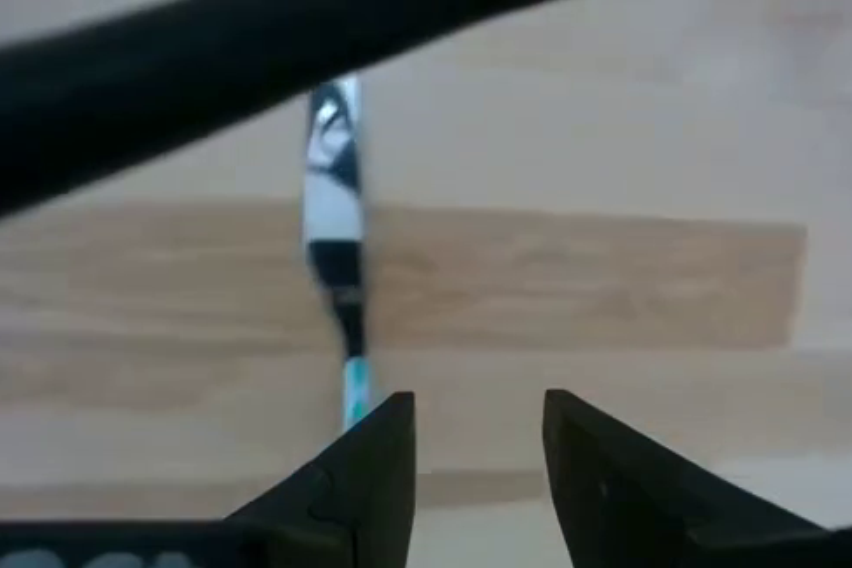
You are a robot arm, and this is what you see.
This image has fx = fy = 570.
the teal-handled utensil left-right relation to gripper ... Left
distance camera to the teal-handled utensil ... 186 mm
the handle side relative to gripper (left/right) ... Left
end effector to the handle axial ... 84 mm
